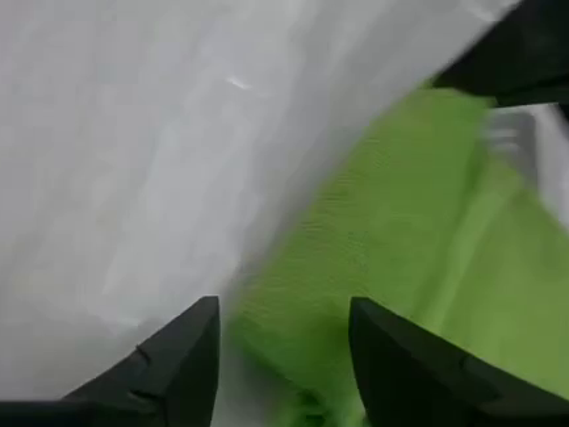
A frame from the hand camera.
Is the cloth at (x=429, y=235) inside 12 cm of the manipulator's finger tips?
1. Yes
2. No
1
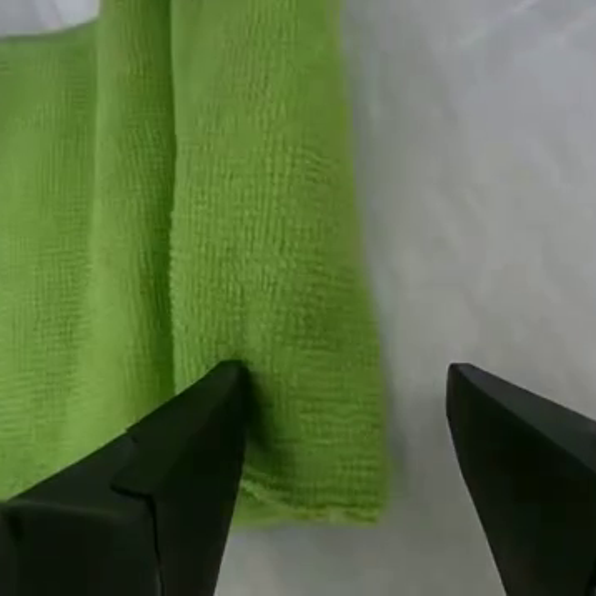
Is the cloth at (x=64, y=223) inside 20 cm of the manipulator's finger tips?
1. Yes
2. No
1
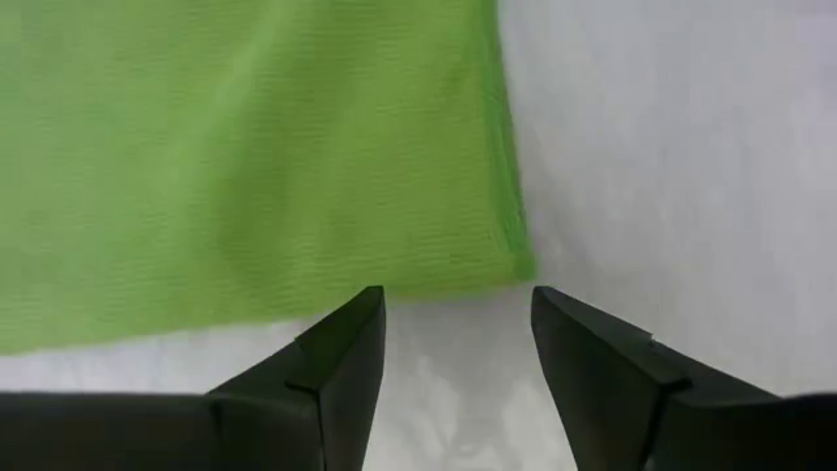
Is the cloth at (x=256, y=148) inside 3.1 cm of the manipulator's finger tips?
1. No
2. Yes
1
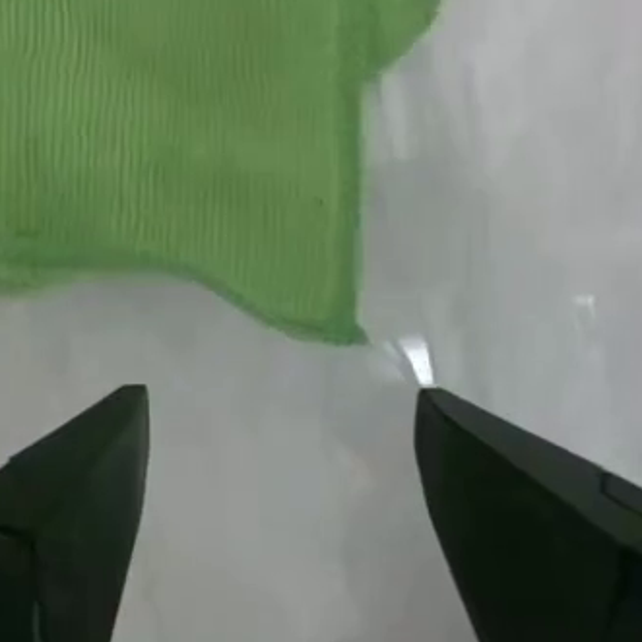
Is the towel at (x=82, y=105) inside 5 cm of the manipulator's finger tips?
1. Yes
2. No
2
